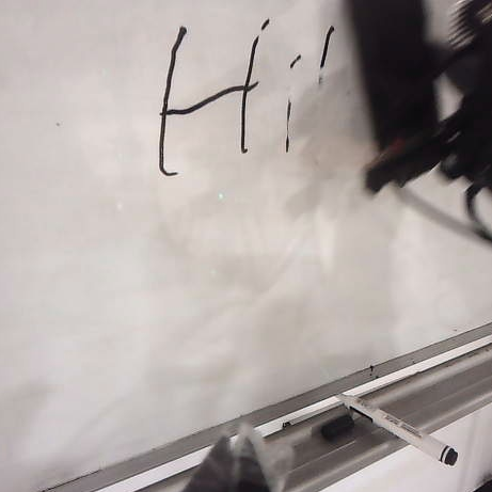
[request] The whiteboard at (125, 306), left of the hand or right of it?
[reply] It's left for the whiteboard at (125, 306).
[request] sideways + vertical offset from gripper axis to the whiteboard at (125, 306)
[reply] The gripper should go 0.101 meters left and 0.119 meters down.
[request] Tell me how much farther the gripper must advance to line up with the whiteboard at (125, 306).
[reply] 0.219 meters along the approach axis.
